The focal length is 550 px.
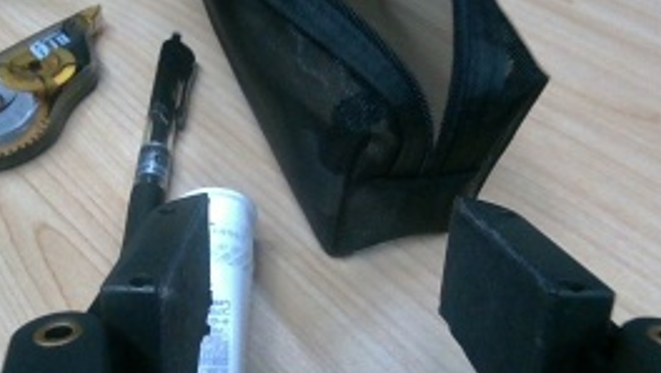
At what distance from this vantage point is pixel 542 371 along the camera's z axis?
75mm

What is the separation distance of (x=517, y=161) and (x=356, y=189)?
9.2 cm

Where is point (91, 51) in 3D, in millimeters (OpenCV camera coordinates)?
(-103, -58, 227)

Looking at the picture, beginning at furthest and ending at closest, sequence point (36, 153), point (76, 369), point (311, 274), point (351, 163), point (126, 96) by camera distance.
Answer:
point (126, 96) → point (36, 153) → point (311, 274) → point (351, 163) → point (76, 369)

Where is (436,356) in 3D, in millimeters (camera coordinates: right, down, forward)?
(31, 50, 161)

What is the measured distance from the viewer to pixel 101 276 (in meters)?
0.166

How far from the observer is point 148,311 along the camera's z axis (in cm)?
6.7

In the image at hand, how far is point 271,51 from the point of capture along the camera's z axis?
16.2cm

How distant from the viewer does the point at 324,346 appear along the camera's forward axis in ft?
0.520

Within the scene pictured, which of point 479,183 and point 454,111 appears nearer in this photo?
point 454,111

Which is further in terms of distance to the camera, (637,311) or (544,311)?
(637,311)

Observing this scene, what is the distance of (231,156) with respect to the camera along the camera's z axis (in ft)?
0.680

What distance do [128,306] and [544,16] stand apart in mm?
286

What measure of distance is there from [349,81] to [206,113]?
0.098m

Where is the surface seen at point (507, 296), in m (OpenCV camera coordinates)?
(0.026, 0.016, 0.082)

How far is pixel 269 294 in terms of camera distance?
0.168m

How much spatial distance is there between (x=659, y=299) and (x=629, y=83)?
0.119m

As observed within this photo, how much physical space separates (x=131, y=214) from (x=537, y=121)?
0.169 metres

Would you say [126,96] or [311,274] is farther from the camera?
[126,96]

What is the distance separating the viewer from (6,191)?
18.4cm

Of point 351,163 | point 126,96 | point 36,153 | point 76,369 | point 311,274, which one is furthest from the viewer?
point 126,96

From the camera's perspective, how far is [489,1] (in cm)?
16.4

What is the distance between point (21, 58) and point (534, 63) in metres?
0.192
